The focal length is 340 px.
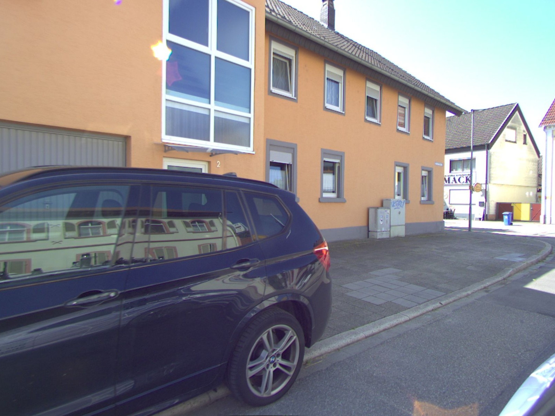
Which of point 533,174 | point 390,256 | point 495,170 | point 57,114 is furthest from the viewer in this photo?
point 533,174

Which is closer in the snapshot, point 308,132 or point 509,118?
point 308,132

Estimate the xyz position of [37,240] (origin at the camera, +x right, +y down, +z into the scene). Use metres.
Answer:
(-1.99, 0.26, 2.80)

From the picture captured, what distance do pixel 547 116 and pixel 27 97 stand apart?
3316 cm

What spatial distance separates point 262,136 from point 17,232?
6942mm

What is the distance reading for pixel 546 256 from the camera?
398 inches

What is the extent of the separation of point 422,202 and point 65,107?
14.5m

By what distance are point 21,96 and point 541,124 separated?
32421 mm

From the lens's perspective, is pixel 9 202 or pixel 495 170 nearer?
pixel 9 202

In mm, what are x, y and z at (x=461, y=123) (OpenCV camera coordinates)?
(18397, -8122, 35075)

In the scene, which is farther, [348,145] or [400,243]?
[348,145]

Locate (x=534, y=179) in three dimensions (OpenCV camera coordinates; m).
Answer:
(24.83, -2.72, 34.24)

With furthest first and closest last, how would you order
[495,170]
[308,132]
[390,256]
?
1. [495,170]
2. [308,132]
3. [390,256]

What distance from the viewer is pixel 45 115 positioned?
16.0 feet

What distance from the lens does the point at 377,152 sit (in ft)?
43.1

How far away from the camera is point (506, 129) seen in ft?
102

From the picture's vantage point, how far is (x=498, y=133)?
3025 cm

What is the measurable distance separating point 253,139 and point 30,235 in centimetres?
527

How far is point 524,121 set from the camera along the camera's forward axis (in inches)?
1297

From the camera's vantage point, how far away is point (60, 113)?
197 inches

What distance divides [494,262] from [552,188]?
24.0m

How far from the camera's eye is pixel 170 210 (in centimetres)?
213

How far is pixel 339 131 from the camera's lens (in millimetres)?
11427
